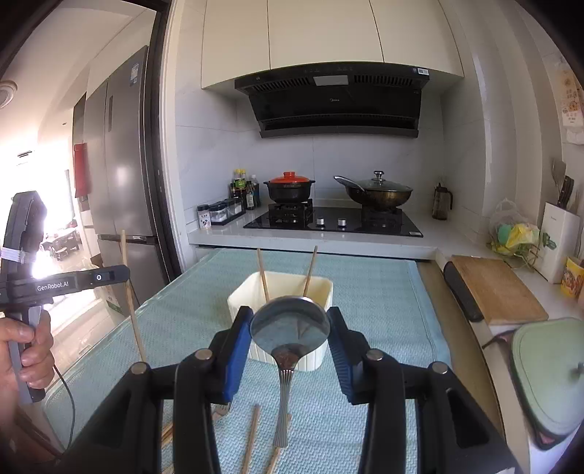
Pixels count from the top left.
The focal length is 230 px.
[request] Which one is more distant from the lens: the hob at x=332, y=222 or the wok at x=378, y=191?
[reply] The hob.
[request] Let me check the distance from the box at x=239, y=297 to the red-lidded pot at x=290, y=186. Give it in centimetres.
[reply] 71 centimeters.
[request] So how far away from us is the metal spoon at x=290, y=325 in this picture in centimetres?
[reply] 10 centimeters.
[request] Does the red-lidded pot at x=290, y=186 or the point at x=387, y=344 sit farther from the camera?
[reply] The red-lidded pot at x=290, y=186.
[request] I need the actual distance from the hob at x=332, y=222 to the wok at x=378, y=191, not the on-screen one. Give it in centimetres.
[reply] 24 centimeters.
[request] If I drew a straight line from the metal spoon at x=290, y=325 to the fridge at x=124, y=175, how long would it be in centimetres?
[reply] 124 centimeters.
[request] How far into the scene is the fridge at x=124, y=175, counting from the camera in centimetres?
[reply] 89 centimeters.
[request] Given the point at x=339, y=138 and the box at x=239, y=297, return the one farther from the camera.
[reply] The point at x=339, y=138.
